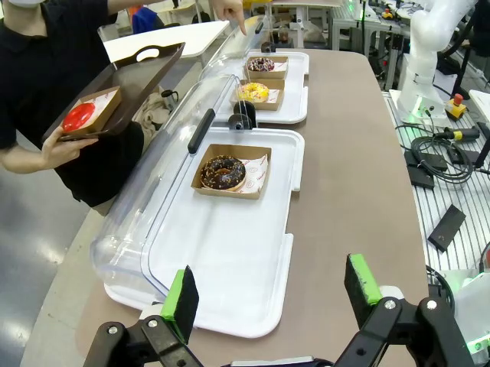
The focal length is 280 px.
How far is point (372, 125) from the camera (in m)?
0.67
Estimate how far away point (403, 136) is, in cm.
83.6
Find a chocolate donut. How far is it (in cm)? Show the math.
Position in the image: (222, 173)
Opposite edges: (200, 171), (245, 173)
Apparent size = √((245 - 200)² + (173 - 171)²) = 45 px
Actual size ≈ 9.2 cm
Depth = focal length × actual size / apparent size = 280 × 9.2 / 45 = 57.2 cm
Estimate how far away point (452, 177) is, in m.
0.66
